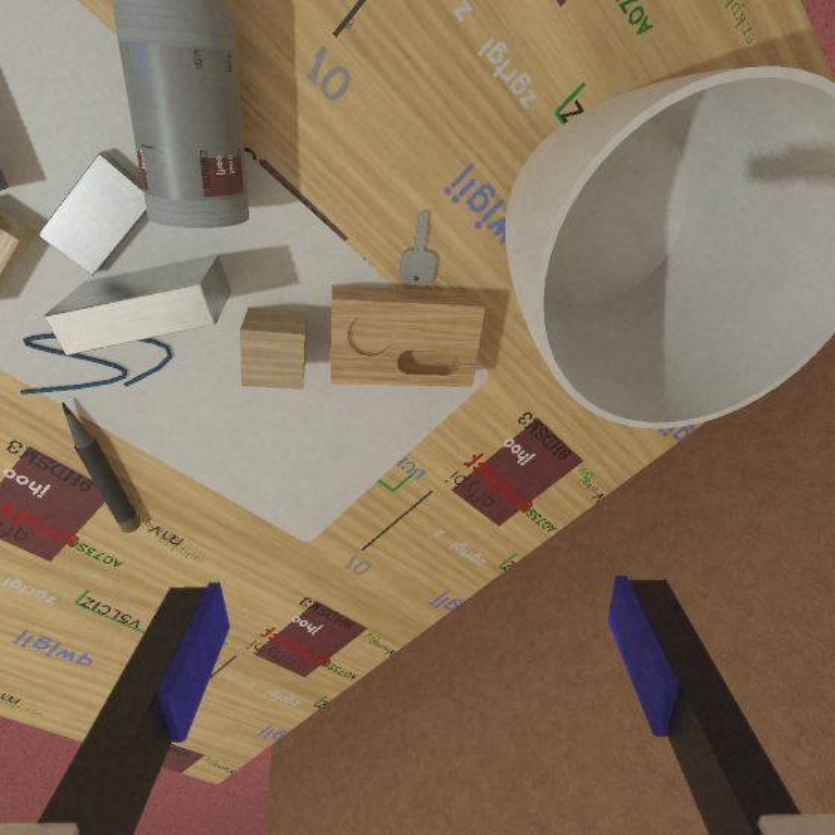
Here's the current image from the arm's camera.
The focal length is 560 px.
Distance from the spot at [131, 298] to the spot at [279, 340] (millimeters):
92
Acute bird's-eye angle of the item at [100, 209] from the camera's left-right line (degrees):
43
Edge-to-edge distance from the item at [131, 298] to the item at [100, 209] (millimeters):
5
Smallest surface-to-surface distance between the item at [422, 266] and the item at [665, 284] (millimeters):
51
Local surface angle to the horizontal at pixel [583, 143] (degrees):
86
